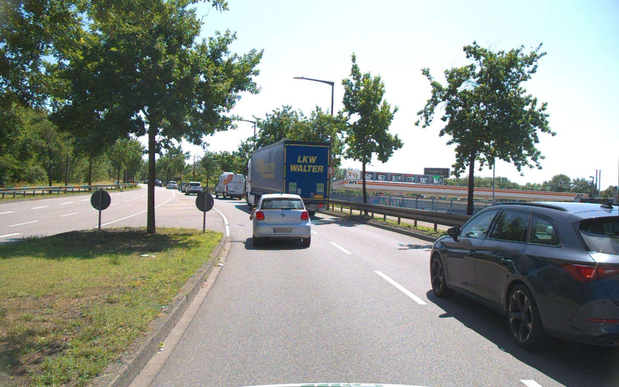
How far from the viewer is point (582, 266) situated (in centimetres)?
461

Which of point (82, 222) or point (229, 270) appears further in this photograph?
point (82, 222)

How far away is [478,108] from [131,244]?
1115 centimetres

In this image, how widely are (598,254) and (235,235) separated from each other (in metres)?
14.7

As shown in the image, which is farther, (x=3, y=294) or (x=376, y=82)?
(x=376, y=82)

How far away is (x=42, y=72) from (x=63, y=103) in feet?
1.78

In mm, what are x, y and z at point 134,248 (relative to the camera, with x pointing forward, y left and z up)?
(13072, 4528, -1388)

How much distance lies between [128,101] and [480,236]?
410 inches

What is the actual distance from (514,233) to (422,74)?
12321mm

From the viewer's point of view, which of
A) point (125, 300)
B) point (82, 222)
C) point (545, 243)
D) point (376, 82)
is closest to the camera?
point (545, 243)

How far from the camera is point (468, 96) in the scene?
59.2 ft

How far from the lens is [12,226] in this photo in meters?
20.5

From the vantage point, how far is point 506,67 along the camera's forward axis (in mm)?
17184

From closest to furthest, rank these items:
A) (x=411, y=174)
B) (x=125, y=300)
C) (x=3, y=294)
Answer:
(x=125, y=300), (x=3, y=294), (x=411, y=174)

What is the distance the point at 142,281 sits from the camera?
807 centimetres

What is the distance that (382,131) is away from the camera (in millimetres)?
27951

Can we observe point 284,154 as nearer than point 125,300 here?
No

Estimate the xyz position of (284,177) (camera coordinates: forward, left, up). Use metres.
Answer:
(27.87, 1.63, 0.65)

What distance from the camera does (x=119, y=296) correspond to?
6.70m

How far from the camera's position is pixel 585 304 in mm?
4488

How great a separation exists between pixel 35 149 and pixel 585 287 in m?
52.1

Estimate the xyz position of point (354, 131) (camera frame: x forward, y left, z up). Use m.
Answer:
(28.03, -2.17, 3.04)

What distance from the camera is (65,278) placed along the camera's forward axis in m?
8.42
